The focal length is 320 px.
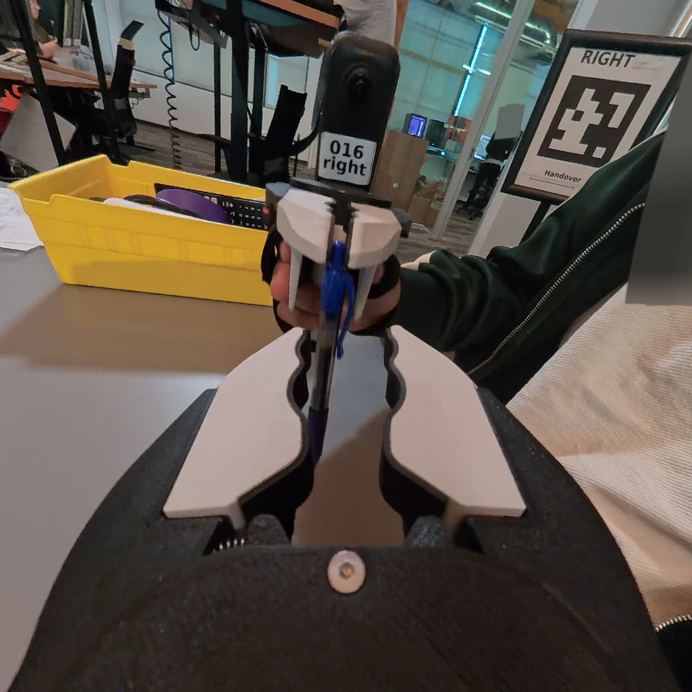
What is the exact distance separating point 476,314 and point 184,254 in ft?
1.124

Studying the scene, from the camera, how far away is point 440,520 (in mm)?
63

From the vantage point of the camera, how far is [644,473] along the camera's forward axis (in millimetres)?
211

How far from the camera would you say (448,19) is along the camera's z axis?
4.625 meters

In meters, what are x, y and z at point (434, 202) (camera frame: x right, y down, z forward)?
(1.199, -1.920, 4.315)

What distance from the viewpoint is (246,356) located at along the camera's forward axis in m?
0.340

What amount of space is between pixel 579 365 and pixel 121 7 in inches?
300.17

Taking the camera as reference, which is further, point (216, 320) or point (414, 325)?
point (216, 320)

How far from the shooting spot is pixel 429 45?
15.817 feet

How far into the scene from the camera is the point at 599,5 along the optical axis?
2076mm

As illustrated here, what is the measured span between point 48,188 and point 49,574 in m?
0.378

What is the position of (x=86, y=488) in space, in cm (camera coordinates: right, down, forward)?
(-16.5, 9.1, 20.2)

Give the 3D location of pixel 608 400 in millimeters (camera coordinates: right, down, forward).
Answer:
(207, 44, 245)

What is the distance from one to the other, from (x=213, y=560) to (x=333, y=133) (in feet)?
0.829

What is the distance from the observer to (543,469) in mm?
68

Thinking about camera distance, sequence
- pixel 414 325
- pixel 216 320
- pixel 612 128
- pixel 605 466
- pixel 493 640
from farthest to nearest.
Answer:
1. pixel 612 128
2. pixel 216 320
3. pixel 414 325
4. pixel 605 466
5. pixel 493 640

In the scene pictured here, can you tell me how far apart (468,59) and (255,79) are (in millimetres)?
4328

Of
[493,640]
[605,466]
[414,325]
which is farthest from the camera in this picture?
[414,325]

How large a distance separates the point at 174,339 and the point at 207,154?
5709 millimetres

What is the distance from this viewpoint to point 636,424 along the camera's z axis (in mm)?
229

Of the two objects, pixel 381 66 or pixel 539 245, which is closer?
pixel 381 66

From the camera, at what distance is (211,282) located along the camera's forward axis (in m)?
0.393

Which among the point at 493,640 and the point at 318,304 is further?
the point at 318,304
